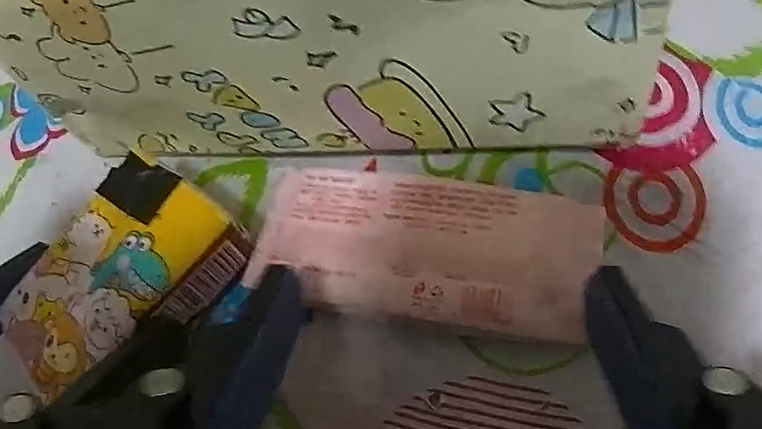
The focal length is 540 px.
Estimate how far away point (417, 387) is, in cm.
12.0
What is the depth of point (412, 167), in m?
0.158
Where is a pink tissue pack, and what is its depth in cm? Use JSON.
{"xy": [438, 254], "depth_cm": 12.4}
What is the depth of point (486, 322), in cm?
11.8
